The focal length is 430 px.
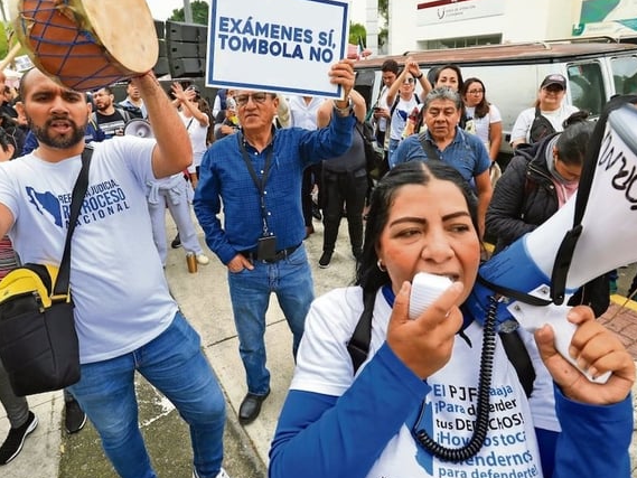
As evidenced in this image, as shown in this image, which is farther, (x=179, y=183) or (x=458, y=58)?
(x=458, y=58)

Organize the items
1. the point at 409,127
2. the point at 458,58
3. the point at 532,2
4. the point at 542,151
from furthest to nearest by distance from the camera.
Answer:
the point at 532,2 → the point at 458,58 → the point at 409,127 → the point at 542,151

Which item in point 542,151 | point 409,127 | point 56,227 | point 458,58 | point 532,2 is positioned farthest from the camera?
point 532,2

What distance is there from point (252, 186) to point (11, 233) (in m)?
1.11

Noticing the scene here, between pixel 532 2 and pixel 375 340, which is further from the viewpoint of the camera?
pixel 532 2

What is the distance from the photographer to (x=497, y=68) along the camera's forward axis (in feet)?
20.0

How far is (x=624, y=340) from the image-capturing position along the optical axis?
3.06 metres

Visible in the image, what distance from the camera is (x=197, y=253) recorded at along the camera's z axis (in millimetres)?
4797

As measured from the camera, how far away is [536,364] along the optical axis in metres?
1.03

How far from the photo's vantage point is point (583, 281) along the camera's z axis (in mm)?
863

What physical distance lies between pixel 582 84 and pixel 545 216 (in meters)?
4.33

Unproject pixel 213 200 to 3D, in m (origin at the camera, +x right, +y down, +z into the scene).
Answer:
(-0.62, -0.23, 2.59)

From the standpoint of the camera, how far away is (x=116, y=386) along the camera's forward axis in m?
1.84

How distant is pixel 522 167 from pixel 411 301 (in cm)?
201

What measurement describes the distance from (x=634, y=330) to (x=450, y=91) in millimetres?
2280

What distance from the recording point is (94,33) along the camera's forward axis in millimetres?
1196

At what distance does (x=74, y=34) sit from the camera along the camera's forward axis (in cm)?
123

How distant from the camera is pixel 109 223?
1.79 metres

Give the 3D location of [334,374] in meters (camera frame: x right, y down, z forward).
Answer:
(0.04, 0.32, 1.01)

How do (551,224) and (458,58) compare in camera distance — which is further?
(458,58)

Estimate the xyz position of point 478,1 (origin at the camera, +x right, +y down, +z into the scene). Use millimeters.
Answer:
(8444, -12491, 22390)

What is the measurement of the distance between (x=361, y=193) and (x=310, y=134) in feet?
7.25

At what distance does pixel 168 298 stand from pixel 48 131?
82 cm
